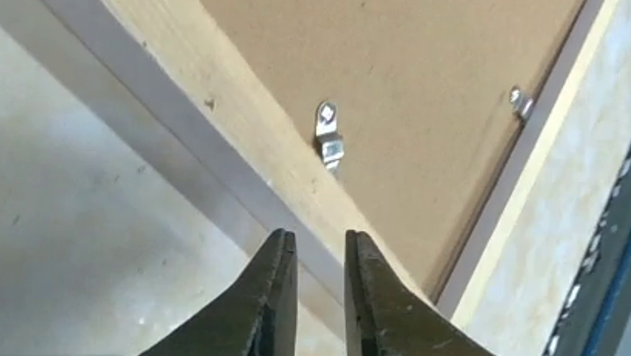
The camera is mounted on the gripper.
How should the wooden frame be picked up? Grip it firmly by its wooden edge and avoid pressing on the thin backing board.
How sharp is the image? Somewhat soft and slightly blurry
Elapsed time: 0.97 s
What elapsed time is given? 0.97 s
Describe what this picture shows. A dark two-fingered gripper is near the edge of a light wooden frame with a brown backing board and small metal clips, lying on a pale mottled surface.
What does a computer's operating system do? It manages the computer's hardware and lets other programs run.
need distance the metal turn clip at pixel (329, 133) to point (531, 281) ~0.20 meters.
